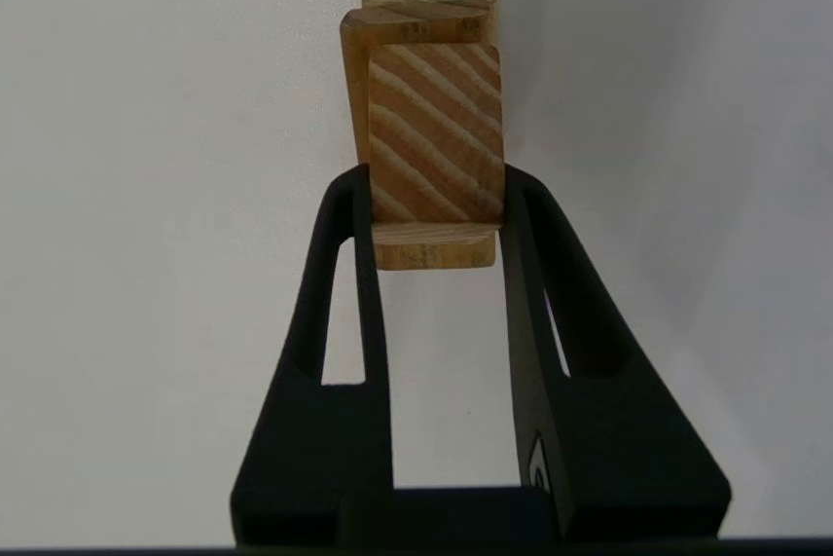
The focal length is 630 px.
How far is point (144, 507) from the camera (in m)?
0.297
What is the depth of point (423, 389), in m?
0.233
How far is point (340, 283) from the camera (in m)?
0.212
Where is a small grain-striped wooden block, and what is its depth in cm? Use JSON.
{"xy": [435, 82], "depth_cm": 10.9}
